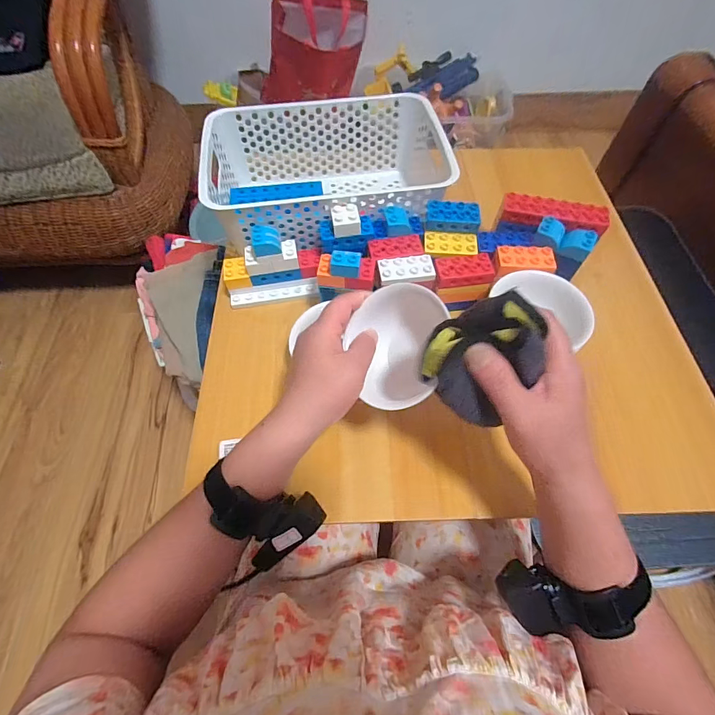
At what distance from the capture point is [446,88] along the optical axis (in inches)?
49.54

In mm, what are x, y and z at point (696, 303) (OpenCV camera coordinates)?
(692, -111, 784)

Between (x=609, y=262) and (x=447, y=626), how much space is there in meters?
0.50

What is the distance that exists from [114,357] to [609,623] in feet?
3.72

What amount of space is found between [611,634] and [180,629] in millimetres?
323

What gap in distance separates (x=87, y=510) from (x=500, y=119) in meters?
1.56

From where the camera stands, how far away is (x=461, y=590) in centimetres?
37.5

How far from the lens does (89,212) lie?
85.7 centimetres

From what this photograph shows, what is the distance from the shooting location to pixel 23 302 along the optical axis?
1.11 meters

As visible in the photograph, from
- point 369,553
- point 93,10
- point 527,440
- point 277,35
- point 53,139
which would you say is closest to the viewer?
point 527,440

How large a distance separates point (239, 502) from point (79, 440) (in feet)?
2.75

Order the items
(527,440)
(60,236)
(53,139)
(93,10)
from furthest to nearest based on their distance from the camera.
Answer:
(60,236)
(53,139)
(93,10)
(527,440)

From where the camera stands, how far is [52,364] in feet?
3.33

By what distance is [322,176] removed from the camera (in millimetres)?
618

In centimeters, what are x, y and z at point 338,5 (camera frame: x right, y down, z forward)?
(-5.0, -94.1, 102.5)

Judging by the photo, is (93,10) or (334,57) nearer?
(93,10)

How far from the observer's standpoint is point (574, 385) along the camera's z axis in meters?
0.27

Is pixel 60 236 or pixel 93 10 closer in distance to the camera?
pixel 93 10

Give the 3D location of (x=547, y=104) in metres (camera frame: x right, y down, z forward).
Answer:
(0.698, -0.930, 1.410)

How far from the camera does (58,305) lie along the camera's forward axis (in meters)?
1.12

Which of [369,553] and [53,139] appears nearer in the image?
[369,553]

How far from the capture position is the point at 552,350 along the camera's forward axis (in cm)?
26.9

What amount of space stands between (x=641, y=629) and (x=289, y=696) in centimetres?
27.2
